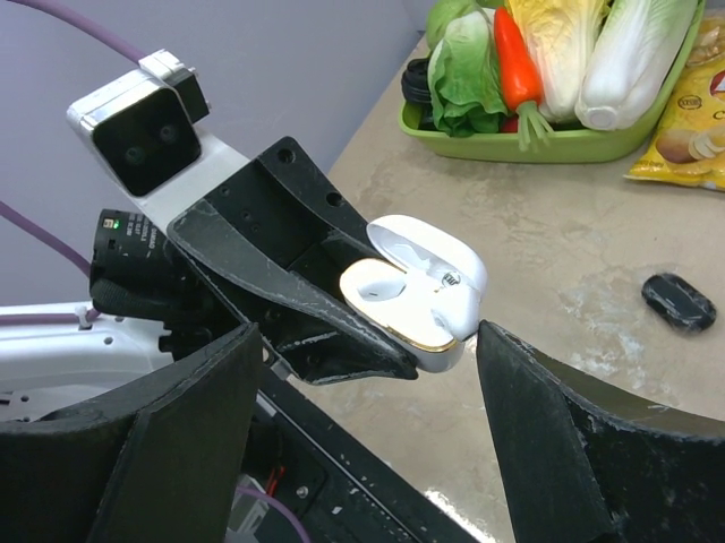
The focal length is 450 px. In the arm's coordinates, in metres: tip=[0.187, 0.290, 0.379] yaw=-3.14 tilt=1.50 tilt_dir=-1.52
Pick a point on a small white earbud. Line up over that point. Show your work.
Small white earbud: at (457, 302)
Where the gripper would land: (388, 348)
Gap right in the picture ≈ 0.029 m
Gap up in the picture ≈ 0.008 m
Picture right, in the arm's axes = (cos(yaw), sin(yaw)) = (cos(-3.14), sin(-3.14)) = (-1.000, -0.002)
Picture up, in the arm's axes = (-sin(yaw), cos(yaw)) = (0.002, -1.000)
Move = gap right × picture right + gap up × picture up = 0.029 × (-1.000, -0.002) + 0.008 × (0.002, -1.000) = (-0.029, -0.008) m
Goal = tip + move = (0.187, 0.290) + (-0.029, -0.008) = (0.158, 0.282) m
Distance to move = √((-0.029)² + (-0.008)²) = 0.030 m
Lined up before the move (within 0.02 m)? 0.030 ≥ 0.02, so no
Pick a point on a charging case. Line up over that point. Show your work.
Charging case: at (421, 253)
Where the gripper would land: (388, 348)
Gap right in the picture ≈ 0.020 m
Gap up in the picture ≈ 0.030 m
Picture right, in the arm's axes = (cos(yaw), sin(yaw)) = (cos(-3.14), sin(-3.14)) = (-1.000, -0.002)
Picture up, in the arm's axes = (-sin(yaw), cos(yaw)) = (0.002, -1.000)
Move = gap right × picture right + gap up × picture up = 0.020 × (-1.000, -0.002) + 0.030 × (0.002, -1.000) = (-0.020, -0.030) m
Goal = tip + move = (0.187, 0.290) + (-0.020, -0.030) = (0.167, 0.260) m
Distance to move = √((-0.020)² + (-0.030)²) = 0.036 m
Lined up before the move (within 0.02 m)? 0.036 ≥ 0.02, so no
